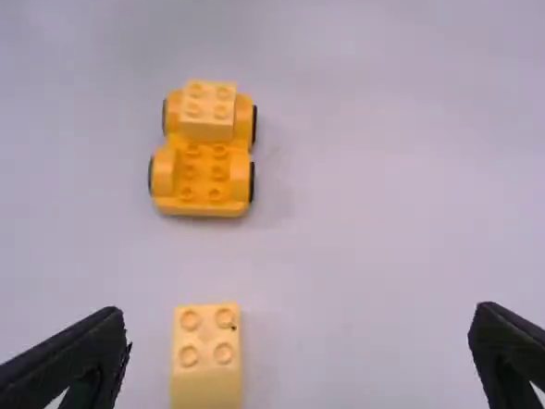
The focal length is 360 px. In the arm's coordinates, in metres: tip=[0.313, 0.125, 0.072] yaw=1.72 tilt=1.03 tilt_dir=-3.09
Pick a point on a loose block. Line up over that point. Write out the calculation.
Loose block: at (206, 355)
Spot straight below the gripper: (265, 375)
Offset right in the picture ≈ -0.029 m
Offset up in the picture ≈ 0.005 m
Picture right, in the arm's axes = (cos(yaw), sin(yaw)) = (cos(1.72), sin(1.72)) = (-0.149, 0.989)
Picture up, in the arm's axes = (-sin(yaw), cos(yaw)) = (-0.989, -0.149)
Move = offset right · picture right + offset up · picture up = -0.029 · (-0.149, 0.989) + 0.005 · (-0.989, -0.149) = (-0.001, -0.029) m
Goal = tip + move = (0.313, 0.125) + (-0.001, -0.029) = (0.312, 0.096) m
Length of the move = √((-0.001)² + (-0.029)²) = 0.029 m
Lined up already (within 0.02 m)? 0.029 ≥ 0.02, so no
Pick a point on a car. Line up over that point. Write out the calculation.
Car: at (204, 151)
Spot straight below the gripper: (265, 375)
Offset right in the picture ≈ -0.045 m
Offset up in the picture ≈ 0.124 m
Picture right, in the arm's axes = (cos(yaw), sin(yaw)) = (cos(1.72), sin(1.72)) = (-0.149, 0.989)
Picture up, in the arm's axes = (-sin(yaw), cos(yaw)) = (-0.989, -0.149)
Move = offset right · picture right + offset up · picture up = -0.045 · (-0.149, 0.989) + 0.124 · (-0.989, -0.149) = (-0.116, -0.063) m
Goal = tip + move = (0.313, 0.125) + (-0.116, -0.063) = (0.197, 0.062) m
Length of the move = √((-0.116)² + (-0.063)²) = 0.132 m
Lined up already (within 0.02 m)? 0.132 ≥ 0.02, so no
